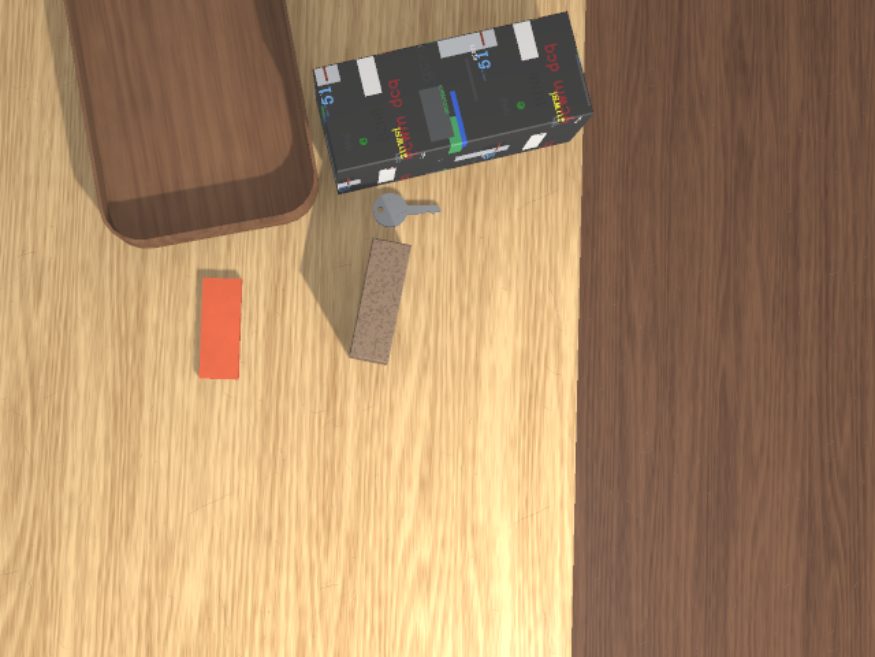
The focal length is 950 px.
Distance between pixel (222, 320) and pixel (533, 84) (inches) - 9in
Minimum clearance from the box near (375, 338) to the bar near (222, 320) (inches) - 3in
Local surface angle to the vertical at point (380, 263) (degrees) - 90°
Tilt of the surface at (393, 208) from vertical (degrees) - 90°
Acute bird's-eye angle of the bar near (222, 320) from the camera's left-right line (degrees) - 89°
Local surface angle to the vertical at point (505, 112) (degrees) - 90°
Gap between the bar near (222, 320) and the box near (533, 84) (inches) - 3in
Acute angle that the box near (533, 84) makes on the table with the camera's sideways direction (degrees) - 13°
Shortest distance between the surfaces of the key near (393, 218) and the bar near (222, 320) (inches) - 4in
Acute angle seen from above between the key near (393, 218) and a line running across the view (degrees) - 18°
